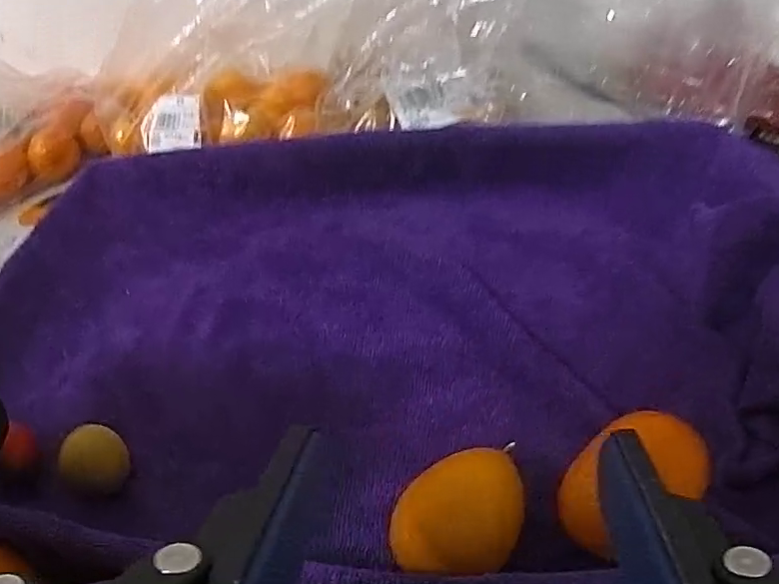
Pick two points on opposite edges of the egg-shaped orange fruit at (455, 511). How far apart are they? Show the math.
Physical span ≈ 3.2 cm
Endpoints: (392, 511), (523, 511)
Apparent span = 523 − 392 = 131 px
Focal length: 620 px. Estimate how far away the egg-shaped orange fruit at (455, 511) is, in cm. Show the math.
Distance = focal length × physical span ÷ apparent span = 620 × 3.2 ÷ 131 = 15.1 cm
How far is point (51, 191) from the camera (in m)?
0.35
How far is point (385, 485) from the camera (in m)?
0.18
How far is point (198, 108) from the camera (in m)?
0.33
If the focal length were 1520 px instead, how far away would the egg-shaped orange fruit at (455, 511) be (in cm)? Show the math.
Distance = focal length × physical span ÷ apparent span = 1520 × 3.2 ÷ 131 = 37.1 cm
